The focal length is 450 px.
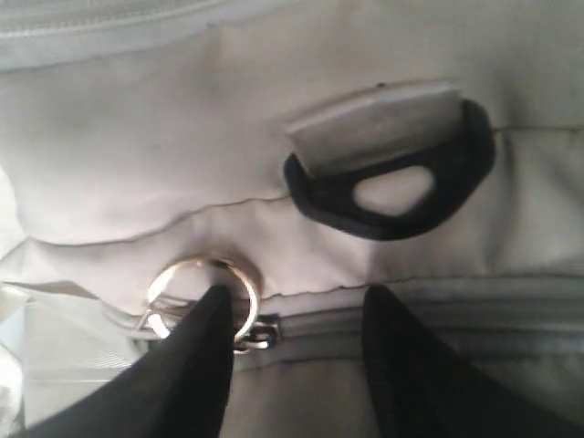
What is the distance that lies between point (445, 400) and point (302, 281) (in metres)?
0.05

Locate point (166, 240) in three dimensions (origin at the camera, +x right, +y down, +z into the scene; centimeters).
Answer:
(-3.2, 1.1, 11.6)

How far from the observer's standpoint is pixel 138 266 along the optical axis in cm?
11.7

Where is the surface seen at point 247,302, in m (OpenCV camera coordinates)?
(-0.011, 0.027, 0.116)

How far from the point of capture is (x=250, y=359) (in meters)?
0.12

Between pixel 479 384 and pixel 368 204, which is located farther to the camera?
pixel 368 204

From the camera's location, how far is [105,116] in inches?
4.36

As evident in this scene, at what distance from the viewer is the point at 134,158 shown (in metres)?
0.11

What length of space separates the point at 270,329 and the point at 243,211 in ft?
0.11

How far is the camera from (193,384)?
0.263 feet

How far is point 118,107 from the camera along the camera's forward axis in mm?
110

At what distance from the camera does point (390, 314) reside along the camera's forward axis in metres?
0.10

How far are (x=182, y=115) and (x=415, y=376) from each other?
0.250ft

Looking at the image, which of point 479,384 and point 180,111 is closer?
point 479,384

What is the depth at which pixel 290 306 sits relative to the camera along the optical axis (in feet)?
0.39

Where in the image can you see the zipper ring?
(203,264)

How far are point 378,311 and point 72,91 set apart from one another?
90 mm
